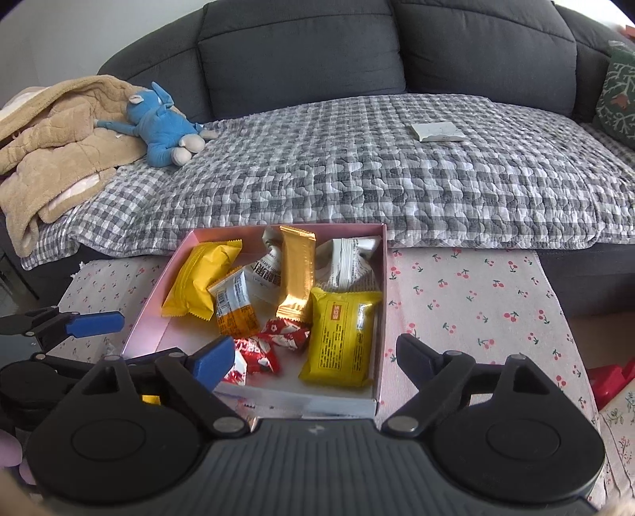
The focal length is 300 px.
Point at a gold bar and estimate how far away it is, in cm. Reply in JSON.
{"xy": [295, 278], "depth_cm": 27.7}
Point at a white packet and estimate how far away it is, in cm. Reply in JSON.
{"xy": [436, 131], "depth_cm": 40.3}
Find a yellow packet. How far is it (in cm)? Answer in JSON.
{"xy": [341, 333], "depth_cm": 24.0}
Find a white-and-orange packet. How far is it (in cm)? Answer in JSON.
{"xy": [234, 305], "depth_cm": 28.7}
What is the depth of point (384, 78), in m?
0.645
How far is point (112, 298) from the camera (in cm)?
38.3
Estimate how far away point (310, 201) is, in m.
0.365
